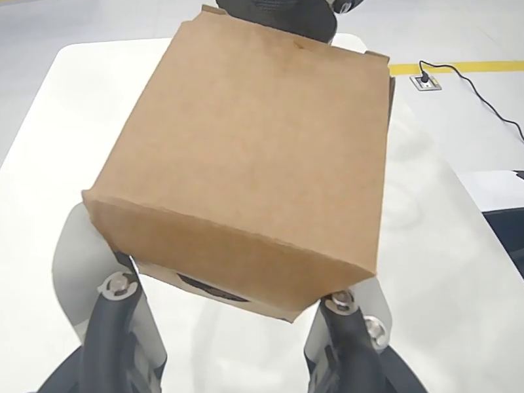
will need to grip the brown cardboard carton, how wide is it
[A] 147mm
[B] 77mm
B
